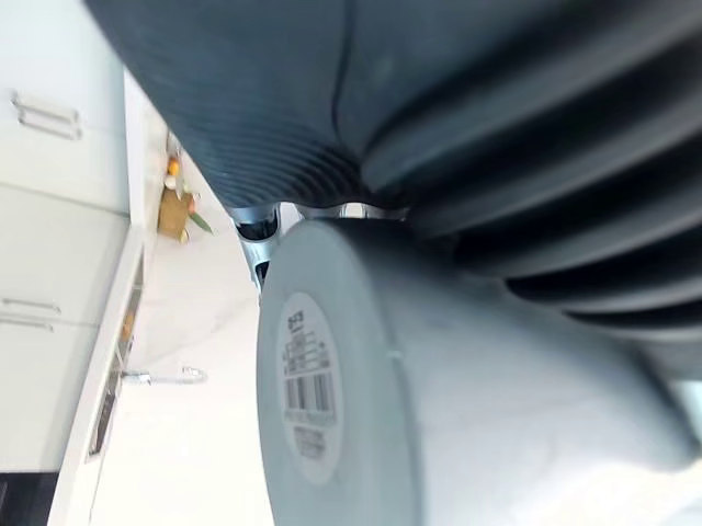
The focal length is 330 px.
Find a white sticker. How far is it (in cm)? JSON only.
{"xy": [310, 393], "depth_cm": 7.7}
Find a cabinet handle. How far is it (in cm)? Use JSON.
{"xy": [47, 306], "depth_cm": 86.2}
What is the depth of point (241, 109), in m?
0.063
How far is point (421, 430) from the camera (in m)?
0.052
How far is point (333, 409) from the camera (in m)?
0.069
